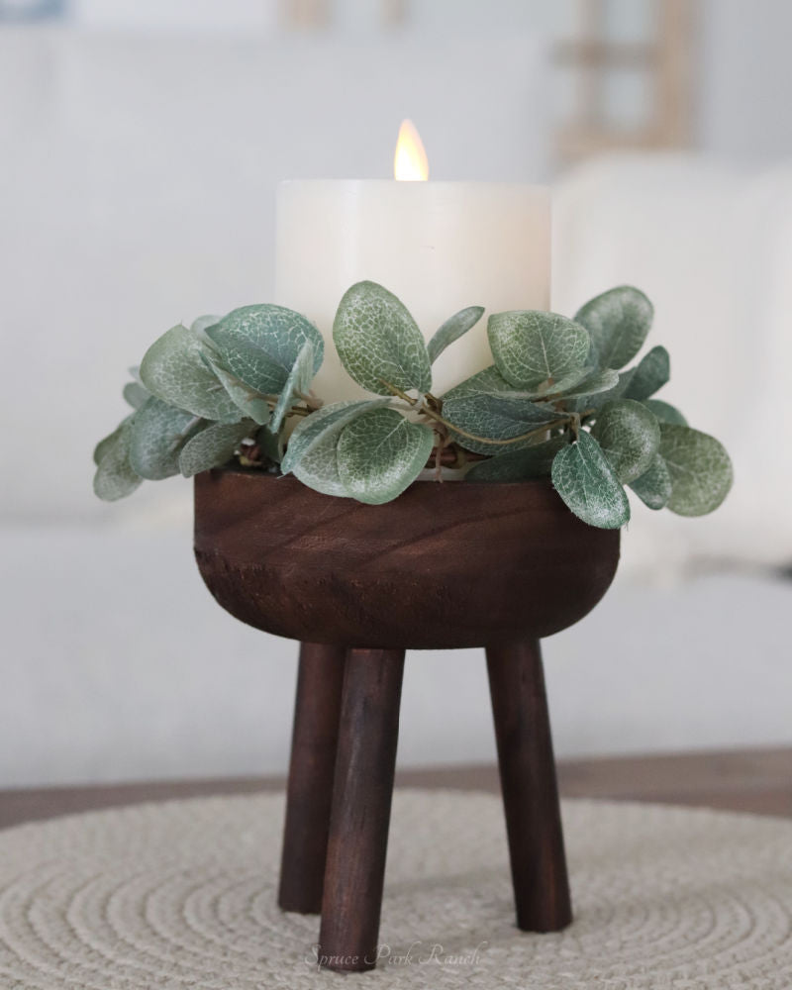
How long is the candle ring wreath near (411,425) at its longest point in centimeters? A rough figure will do. Tell me briefly.
Roughly 20 centimeters.
How long is the bowl's wooden leg near (360,810) at its longest point in centimeters? A rough figure will do. Tell me briefly.
Roughly 11 centimeters.
Please work out how wide the frosted sage green leaf near (264,345) is. Use centimeters. A rough figure will do. Tell me briefly.
I'd say 3 centimeters.
